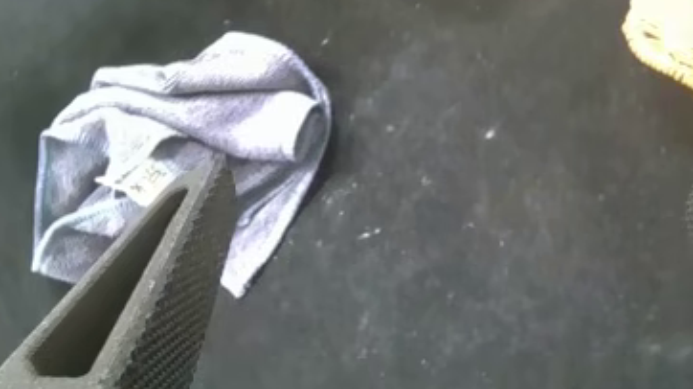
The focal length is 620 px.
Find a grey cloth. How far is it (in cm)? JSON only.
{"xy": [230, 106], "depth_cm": 30.2}
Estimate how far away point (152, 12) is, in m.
0.40
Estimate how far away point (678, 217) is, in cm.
25.6
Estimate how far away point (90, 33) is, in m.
0.41
